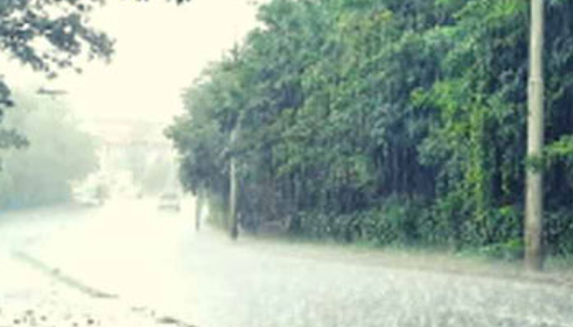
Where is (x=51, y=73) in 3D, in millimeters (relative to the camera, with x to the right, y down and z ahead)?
(-1669, -649, 9187)

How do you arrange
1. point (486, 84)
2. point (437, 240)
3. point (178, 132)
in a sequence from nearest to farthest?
point (178, 132), point (437, 240), point (486, 84)

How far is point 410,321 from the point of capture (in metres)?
12.8

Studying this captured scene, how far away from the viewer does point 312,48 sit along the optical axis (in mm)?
9767

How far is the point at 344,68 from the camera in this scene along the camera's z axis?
32.5 feet

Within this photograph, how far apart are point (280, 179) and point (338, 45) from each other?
119 cm

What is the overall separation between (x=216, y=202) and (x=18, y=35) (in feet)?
6.62

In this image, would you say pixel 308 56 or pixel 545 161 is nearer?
pixel 308 56

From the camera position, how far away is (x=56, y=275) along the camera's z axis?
21.0m

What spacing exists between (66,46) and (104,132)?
0.77 meters

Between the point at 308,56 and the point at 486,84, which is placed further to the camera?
the point at 486,84

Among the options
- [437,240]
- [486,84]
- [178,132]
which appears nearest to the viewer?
[178,132]

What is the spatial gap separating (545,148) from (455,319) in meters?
2.00

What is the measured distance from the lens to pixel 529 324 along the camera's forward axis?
482 inches

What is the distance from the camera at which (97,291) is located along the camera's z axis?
17.6m

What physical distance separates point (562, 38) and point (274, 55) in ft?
17.1

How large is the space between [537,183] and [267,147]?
10.4ft

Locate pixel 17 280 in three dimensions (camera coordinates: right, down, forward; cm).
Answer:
(-428, 187, 2060)

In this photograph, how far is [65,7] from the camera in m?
7.94

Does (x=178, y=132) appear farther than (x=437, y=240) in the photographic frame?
No

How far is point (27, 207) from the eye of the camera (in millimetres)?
11895

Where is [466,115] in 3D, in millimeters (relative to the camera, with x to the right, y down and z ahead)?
(1599, -424, 11082)

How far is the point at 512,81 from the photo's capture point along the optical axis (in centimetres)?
1281
